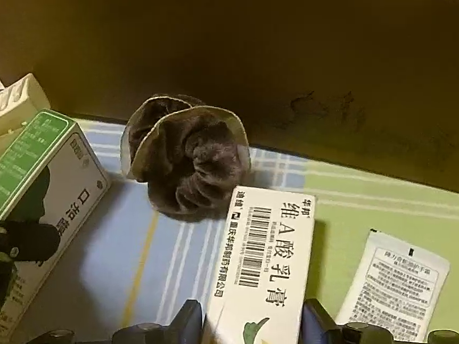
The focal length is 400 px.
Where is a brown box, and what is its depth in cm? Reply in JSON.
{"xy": [279, 57], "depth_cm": 16.3}
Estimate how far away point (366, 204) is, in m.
0.207
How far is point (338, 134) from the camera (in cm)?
19.6
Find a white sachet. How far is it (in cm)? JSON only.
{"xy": [396, 287], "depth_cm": 17.7}
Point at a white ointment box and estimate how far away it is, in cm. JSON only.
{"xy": [268, 271], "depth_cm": 14.8}
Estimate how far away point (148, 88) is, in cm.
20.6
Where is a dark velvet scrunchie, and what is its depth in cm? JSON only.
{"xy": [188, 160], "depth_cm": 18.4}
